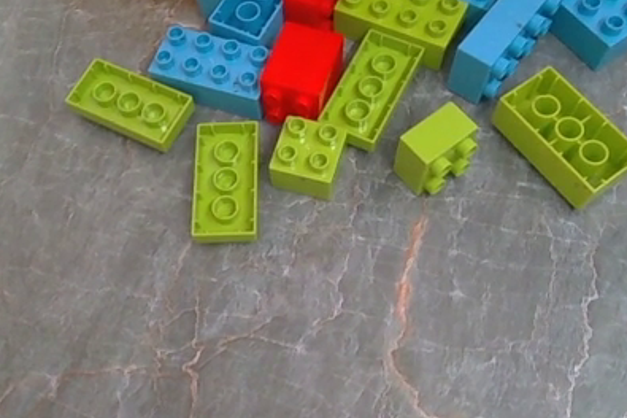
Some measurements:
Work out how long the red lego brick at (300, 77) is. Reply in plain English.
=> It comes to about 4.9 cm.
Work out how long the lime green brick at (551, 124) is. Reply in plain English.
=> It comes to about 6.4 cm.
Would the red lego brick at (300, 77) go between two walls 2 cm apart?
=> no
